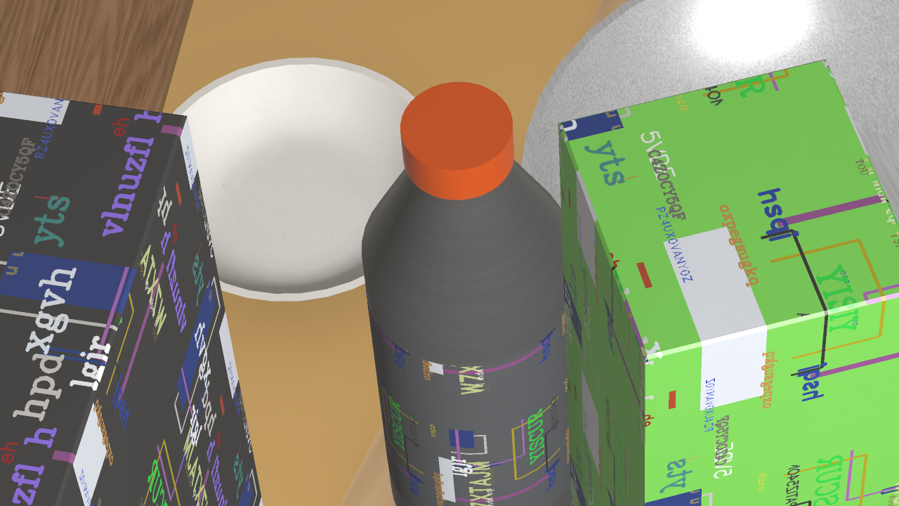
Prompt: What's nearer the camera in this picture, the bowl at pixel (294, 172) or the bottle at pixel (468, 313)? Reply in plain English.
Response: The bottle, I think.

Prompt: Where along the depth axis is the surface at (232, 379), counting from the camera? Reply in plain English.
Response: About 749 millimetres.

Prompt: For this photo, is the surface at (406, 248) or the surface at (199, 310) closer to the camera? Reply in plain English.
Response: The surface at (199, 310) is closer to the camera.

Prompt: The surface at (304, 111) is it farther from camera than the surface at (820, 198)? Answer yes or no.
Response: Yes

